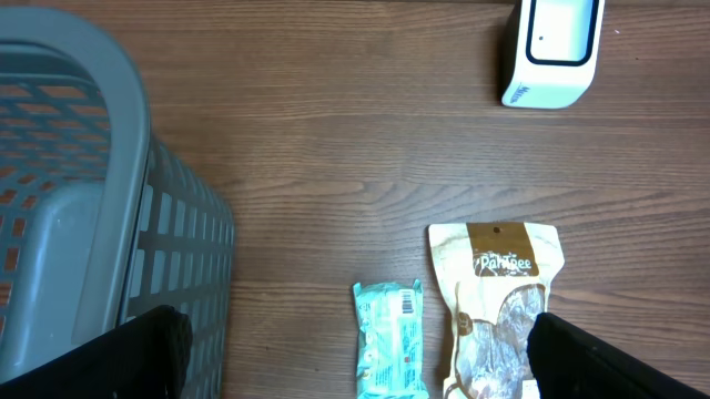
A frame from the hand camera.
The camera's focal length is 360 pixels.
Relative to the gripper, how far over to the left or right is the teal packet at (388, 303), in inches? Tell me briefly.
Just about 1.4 inches to the right.
How far back from the lens is the teal packet, in inches? Tell me briefly.
The depth is 15.5 inches.
Relative to where the hand is now, is the grey basket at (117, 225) left or right? Tell me briefly.
I'd say left.
Robot self-check: advance 5 inches in gripper direction; still short of the grey basket?
nope
